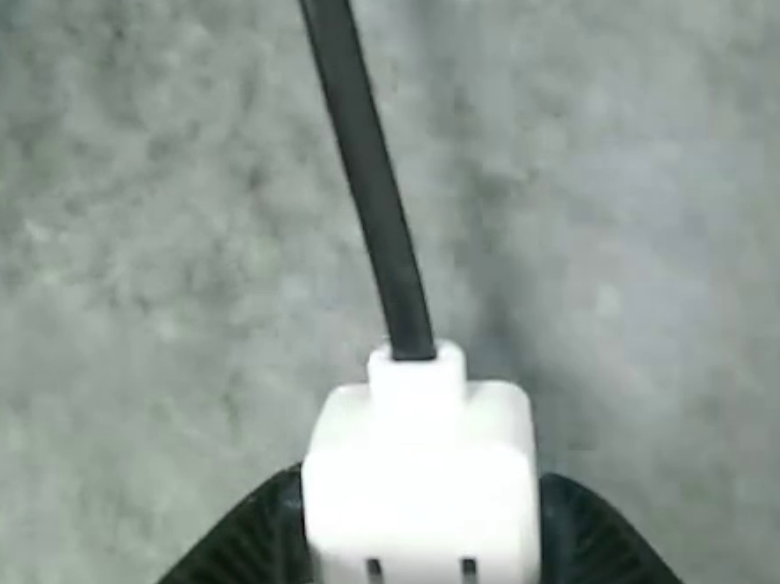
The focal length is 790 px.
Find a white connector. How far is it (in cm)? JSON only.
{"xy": [421, 498], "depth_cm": 10.2}
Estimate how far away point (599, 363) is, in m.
0.125
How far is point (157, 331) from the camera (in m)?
0.125
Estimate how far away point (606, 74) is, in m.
0.104
